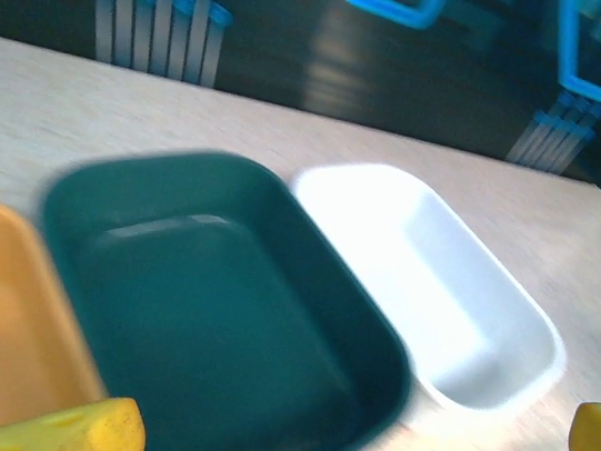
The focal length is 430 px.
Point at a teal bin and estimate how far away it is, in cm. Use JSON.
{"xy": [223, 317], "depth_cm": 31.4}
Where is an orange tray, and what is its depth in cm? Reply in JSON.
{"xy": [43, 367], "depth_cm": 24.5}
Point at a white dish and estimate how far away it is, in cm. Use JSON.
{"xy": [486, 349], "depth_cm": 39.7}
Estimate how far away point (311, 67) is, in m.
0.536
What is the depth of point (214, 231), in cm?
36.0
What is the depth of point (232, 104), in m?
0.519
